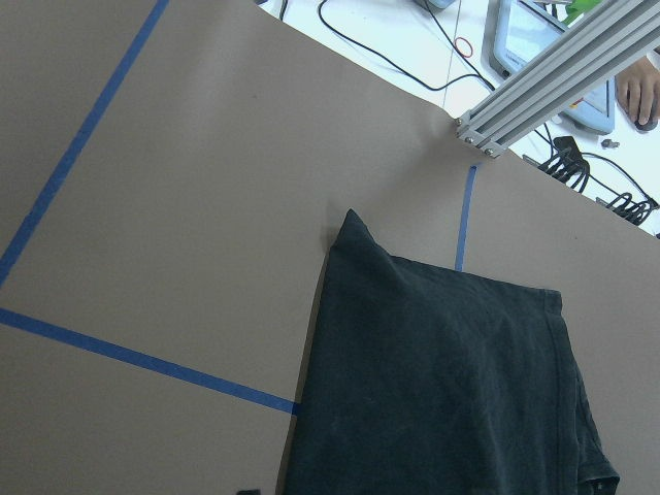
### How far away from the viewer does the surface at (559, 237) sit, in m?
0.632 m

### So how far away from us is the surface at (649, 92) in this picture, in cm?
98.8 cm

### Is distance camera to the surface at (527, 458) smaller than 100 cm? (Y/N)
Y

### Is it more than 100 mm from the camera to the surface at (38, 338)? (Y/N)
Y

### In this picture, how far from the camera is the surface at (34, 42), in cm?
41.6 cm

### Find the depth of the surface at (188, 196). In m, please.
0.431 m

